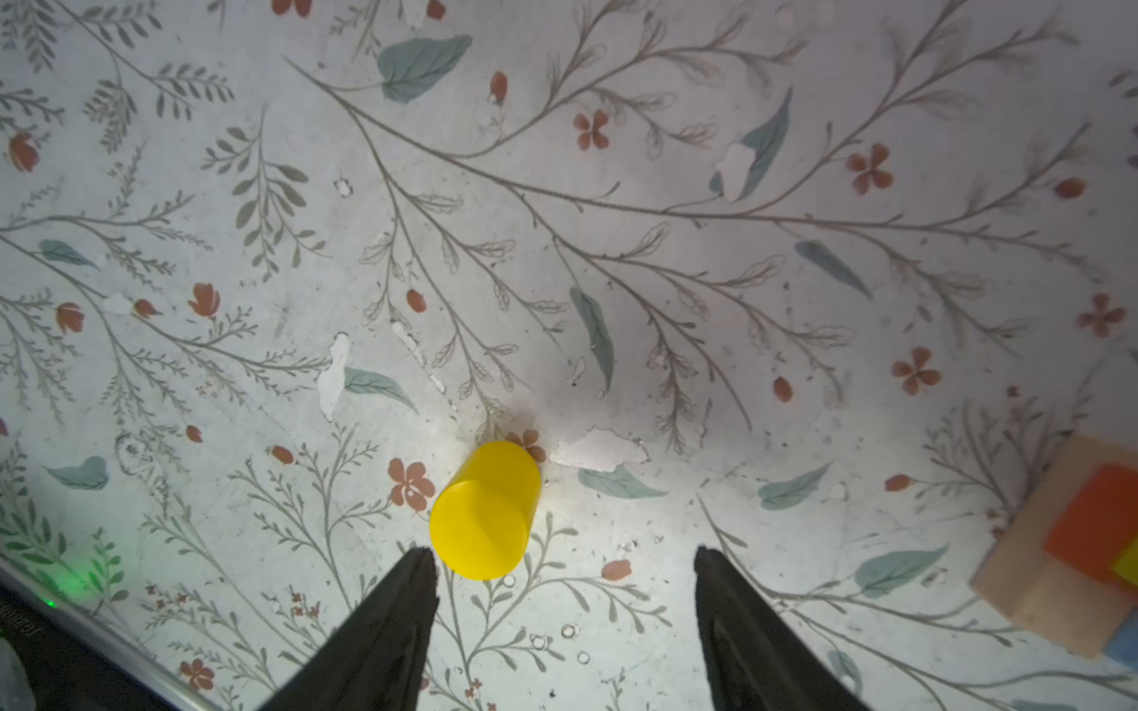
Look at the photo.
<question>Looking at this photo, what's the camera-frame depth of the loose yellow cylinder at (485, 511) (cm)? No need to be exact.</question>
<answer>12cm</answer>
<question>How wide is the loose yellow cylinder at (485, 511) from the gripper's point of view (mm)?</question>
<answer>29mm</answer>
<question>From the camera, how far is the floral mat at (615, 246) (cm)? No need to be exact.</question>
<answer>13cm</answer>
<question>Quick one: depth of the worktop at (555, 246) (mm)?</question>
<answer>134mm</answer>
